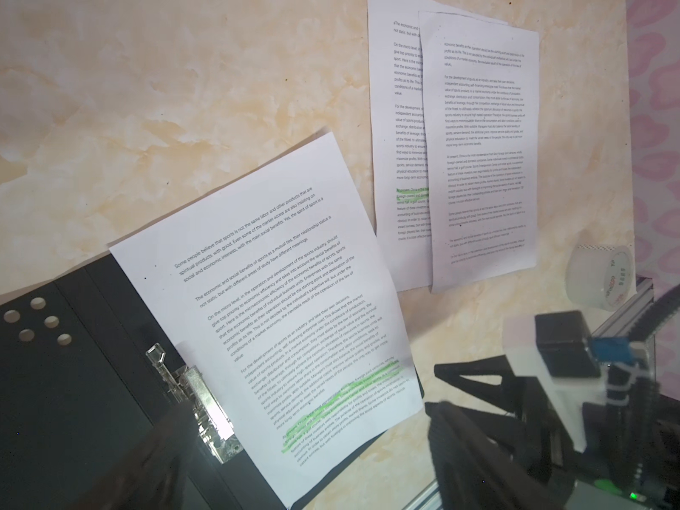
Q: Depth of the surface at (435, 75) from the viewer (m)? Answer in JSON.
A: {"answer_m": 0.336}
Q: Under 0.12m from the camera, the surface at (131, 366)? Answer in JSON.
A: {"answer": false}
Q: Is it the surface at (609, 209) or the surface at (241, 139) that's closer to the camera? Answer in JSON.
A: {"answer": "surface at (241, 139)"}
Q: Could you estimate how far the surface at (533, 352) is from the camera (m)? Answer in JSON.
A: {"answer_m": 0.197}
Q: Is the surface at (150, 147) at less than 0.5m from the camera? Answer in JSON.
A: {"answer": true}
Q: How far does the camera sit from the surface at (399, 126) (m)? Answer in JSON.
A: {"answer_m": 0.319}
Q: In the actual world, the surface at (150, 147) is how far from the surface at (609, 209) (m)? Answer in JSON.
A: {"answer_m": 0.710}
